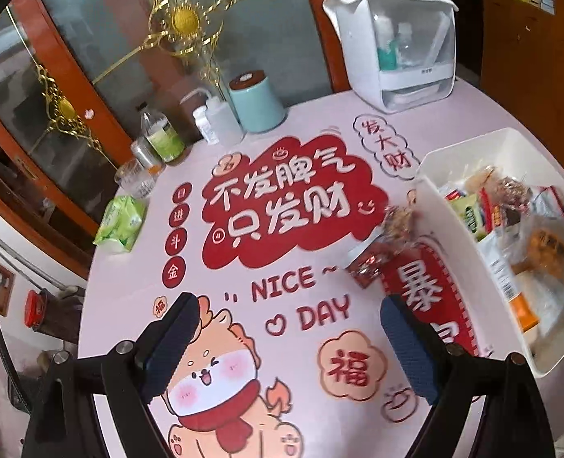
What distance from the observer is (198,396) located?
0.282 metres

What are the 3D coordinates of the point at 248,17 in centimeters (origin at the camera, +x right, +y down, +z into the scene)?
(-8.3, -50.3, 43.4)

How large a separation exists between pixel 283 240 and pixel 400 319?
0.991 feet

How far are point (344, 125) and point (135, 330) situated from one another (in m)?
0.591

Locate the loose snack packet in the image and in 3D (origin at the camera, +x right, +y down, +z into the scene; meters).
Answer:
[386,249], at (0.138, 0.028, 0.312)

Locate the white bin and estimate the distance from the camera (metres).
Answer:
(444, 233), 0.277 metres

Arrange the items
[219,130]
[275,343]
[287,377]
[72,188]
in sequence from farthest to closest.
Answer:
[72,188]
[219,130]
[275,343]
[287,377]

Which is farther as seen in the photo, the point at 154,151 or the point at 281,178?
the point at 154,151

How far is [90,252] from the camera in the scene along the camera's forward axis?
1094 millimetres

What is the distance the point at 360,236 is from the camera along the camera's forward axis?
1.151 ft

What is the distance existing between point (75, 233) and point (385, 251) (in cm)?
139.0

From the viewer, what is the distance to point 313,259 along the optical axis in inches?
13.94

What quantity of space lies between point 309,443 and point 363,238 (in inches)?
11.39

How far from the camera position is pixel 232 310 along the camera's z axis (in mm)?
345

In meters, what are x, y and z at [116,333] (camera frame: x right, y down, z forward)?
(-0.321, 0.202, 0.378)

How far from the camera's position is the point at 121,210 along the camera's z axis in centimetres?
50.3

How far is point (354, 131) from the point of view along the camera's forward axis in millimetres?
486

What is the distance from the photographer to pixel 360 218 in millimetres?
367

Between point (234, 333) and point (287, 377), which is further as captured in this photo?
point (234, 333)
